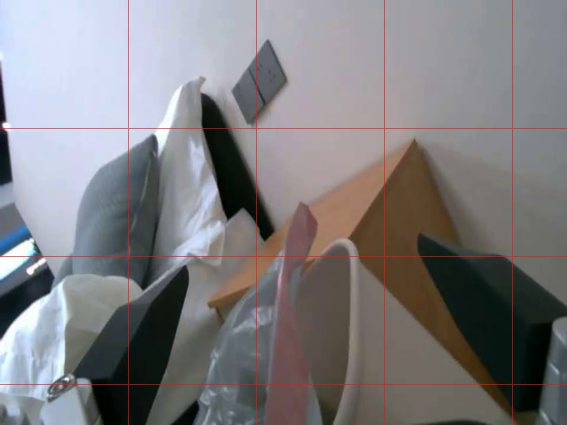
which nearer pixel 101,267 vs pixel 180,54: pixel 101,267
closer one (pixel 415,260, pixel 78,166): pixel 415,260
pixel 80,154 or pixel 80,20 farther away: pixel 80,154
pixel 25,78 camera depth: 1791 millimeters
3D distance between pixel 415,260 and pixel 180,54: 820 millimeters
